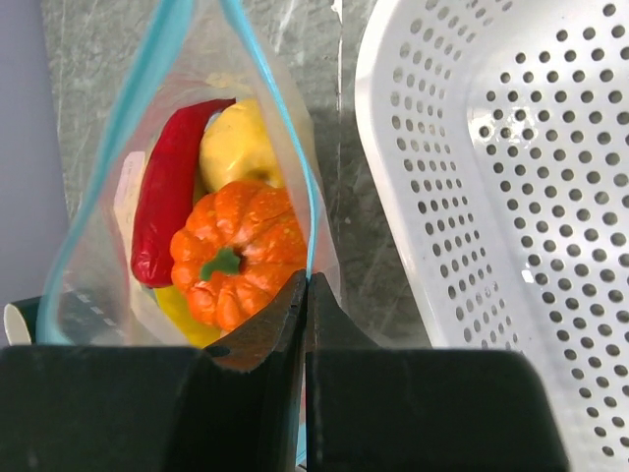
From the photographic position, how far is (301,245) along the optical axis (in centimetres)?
17.8

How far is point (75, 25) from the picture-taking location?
0.498m

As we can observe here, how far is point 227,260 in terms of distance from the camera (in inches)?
7.03

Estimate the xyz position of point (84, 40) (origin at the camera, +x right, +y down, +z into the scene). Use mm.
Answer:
(-306, -248, 492)

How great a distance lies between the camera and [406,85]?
7.99 inches

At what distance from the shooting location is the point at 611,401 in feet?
0.720

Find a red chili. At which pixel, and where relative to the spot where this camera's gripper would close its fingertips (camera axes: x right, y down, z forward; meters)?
[168,197], offset (-0.082, -0.039, 0.070)

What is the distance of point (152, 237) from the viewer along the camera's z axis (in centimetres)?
21.6

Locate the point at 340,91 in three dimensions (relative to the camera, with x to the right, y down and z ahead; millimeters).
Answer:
(14, -108, 293)

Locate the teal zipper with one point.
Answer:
(310, 210)

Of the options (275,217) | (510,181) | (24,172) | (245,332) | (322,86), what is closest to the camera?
(245,332)

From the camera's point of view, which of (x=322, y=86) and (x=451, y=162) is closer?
(x=451, y=162)

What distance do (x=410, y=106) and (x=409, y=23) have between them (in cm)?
4.2

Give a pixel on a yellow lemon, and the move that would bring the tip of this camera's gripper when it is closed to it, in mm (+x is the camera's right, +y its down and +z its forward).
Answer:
(241, 143), offset (-40, -69, 66)

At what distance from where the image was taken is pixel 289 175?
19.8 centimetres

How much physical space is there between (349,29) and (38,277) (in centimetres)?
60.9

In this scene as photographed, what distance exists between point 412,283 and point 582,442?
15.8cm

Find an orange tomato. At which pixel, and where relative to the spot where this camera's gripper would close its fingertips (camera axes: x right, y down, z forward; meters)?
(237, 256), offset (-0.034, -0.008, 0.030)

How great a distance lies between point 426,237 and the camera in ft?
0.639

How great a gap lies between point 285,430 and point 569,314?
0.712 ft

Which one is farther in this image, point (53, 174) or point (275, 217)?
point (53, 174)
